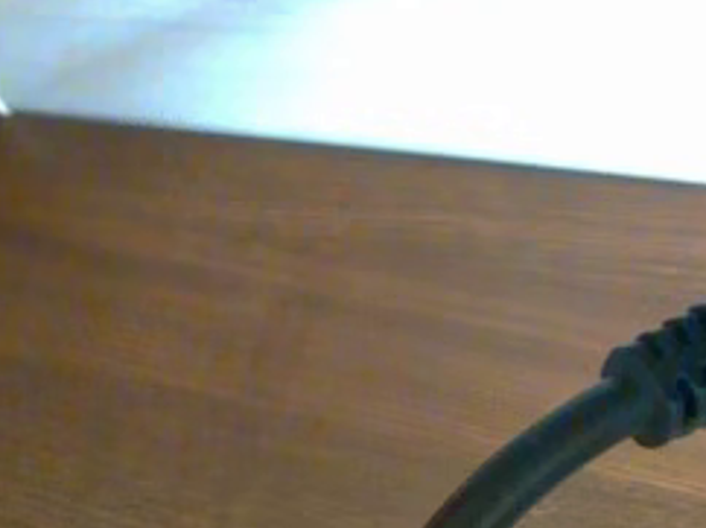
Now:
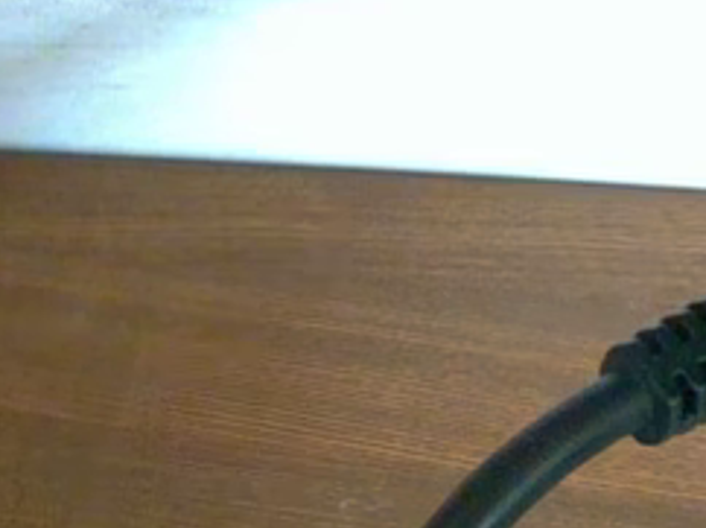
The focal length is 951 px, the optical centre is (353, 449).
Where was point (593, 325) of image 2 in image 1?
out of view
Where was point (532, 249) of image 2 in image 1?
out of view
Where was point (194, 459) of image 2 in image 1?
[355, 448]
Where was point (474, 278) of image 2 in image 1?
[655, 284]
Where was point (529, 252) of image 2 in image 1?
out of view
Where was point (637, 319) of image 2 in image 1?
out of view
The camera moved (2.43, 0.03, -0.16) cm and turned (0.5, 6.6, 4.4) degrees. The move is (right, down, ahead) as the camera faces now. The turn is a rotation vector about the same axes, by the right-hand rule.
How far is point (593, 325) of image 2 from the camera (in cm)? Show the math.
In image 1: out of view, so can't triangulate
Depth: about 43.2 cm
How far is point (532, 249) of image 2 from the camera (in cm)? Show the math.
In image 1: out of view, so can't triangulate
Depth: about 44.9 cm
